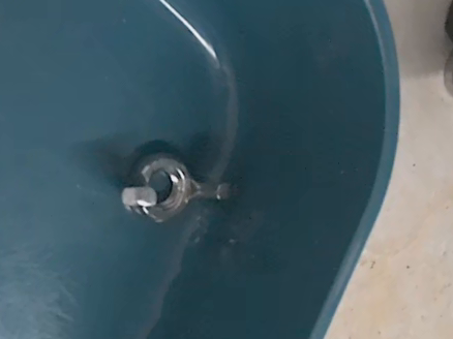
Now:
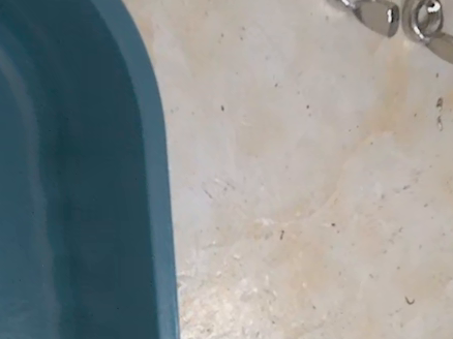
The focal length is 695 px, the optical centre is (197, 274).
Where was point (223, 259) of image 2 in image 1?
hidden
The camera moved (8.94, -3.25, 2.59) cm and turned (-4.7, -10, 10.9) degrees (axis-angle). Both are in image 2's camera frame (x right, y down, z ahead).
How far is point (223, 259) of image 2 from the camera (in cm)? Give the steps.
Same point in image 1: hidden, so can't triangulate
Depth ≈ 24.0 cm
